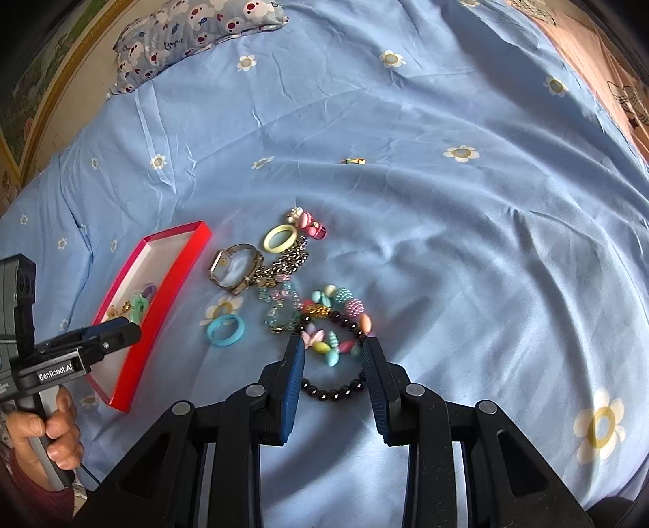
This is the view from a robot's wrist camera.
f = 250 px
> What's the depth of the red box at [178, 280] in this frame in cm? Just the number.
28
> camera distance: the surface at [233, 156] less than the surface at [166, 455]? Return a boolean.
false
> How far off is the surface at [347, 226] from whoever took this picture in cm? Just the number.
23
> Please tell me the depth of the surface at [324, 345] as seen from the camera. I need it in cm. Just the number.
16
